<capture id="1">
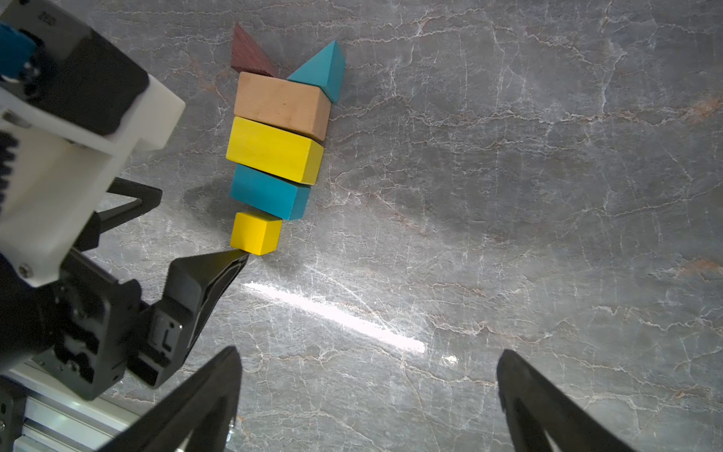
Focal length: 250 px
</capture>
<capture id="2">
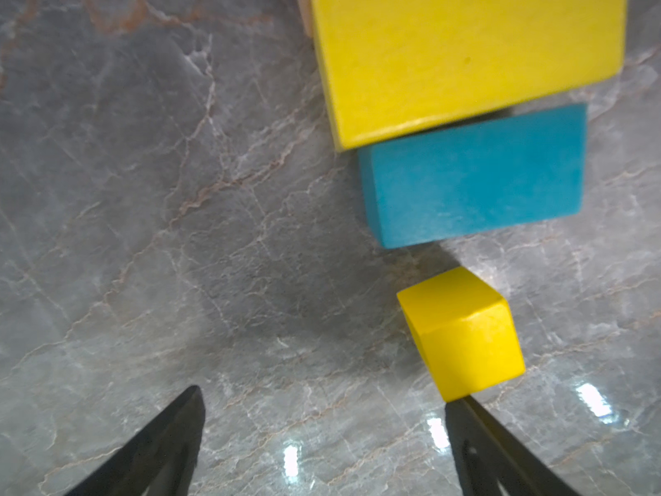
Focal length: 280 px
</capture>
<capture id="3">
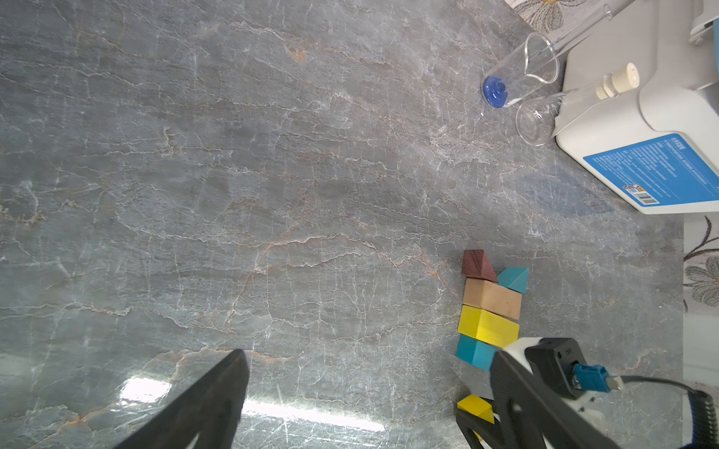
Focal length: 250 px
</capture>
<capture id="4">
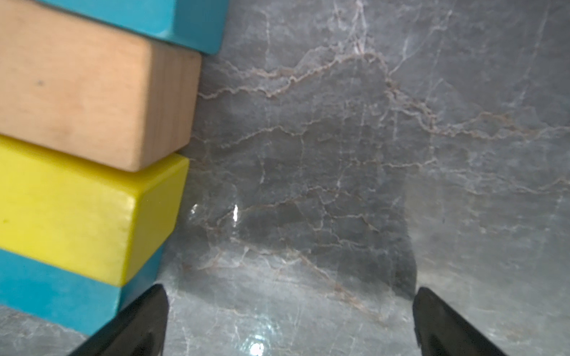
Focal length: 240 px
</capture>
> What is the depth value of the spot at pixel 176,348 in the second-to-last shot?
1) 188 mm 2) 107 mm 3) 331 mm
1
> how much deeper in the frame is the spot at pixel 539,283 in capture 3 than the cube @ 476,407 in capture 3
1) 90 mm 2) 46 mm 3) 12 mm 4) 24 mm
1
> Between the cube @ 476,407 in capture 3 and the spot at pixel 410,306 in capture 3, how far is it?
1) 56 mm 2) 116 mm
2
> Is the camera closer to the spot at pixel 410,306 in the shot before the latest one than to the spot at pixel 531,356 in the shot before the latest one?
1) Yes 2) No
2
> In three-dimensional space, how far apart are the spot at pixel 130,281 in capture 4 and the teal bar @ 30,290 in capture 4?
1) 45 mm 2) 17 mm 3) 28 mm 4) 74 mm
3
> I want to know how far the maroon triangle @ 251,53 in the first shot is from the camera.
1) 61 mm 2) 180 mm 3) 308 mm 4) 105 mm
2
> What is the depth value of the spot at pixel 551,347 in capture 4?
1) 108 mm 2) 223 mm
1
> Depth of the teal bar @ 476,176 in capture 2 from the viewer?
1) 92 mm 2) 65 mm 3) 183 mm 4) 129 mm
2
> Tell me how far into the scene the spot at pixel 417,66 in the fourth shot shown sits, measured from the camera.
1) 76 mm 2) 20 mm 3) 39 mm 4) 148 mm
1
